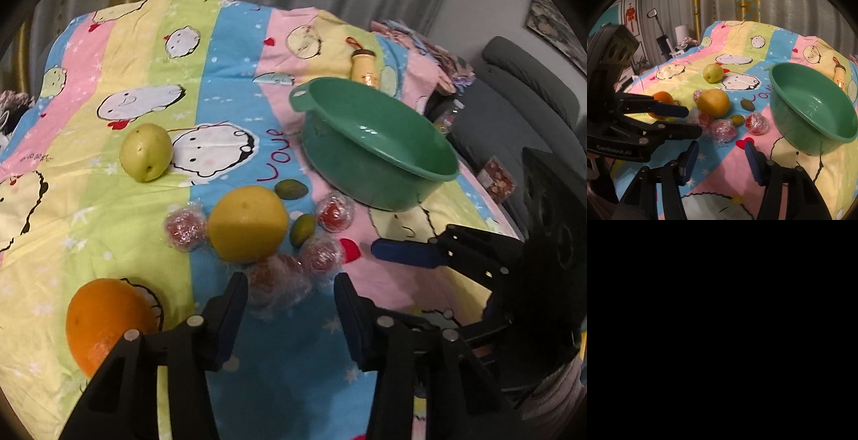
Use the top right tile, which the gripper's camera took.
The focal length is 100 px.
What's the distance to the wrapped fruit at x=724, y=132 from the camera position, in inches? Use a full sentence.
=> From the lens, the wrapped fruit at x=724, y=132 is about 5.4 in away.
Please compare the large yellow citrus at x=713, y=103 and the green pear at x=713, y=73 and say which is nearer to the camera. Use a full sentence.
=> Of the large yellow citrus at x=713, y=103 and the green pear at x=713, y=73, the one in front from the camera's view is the large yellow citrus.
